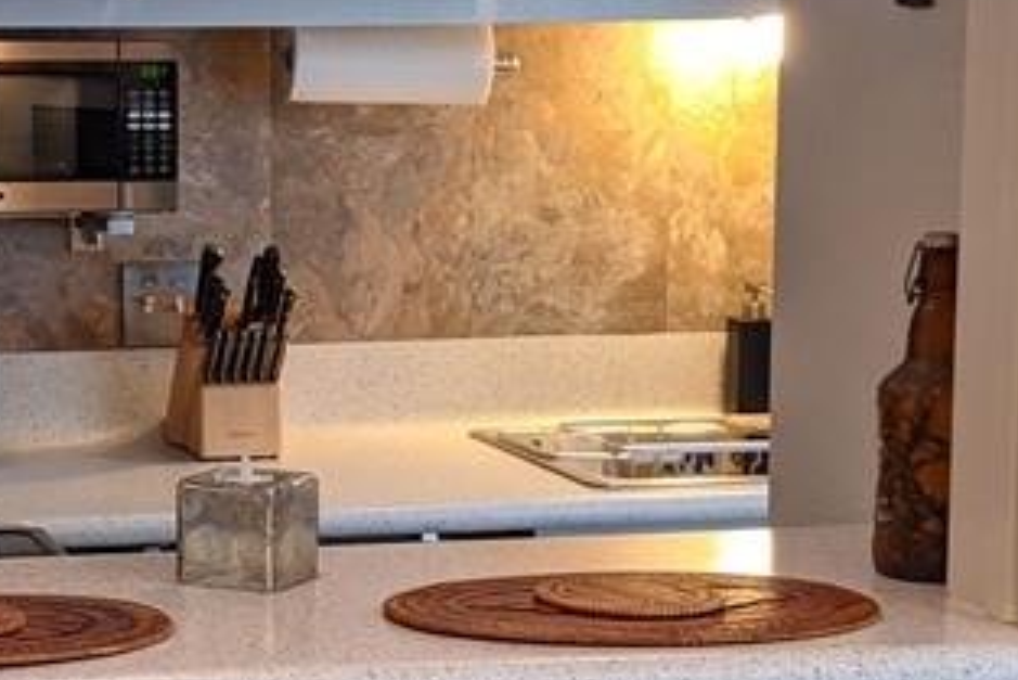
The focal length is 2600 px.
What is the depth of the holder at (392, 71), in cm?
342.8
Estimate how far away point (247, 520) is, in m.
1.708
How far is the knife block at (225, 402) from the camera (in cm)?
339.2
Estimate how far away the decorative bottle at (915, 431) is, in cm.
174.8
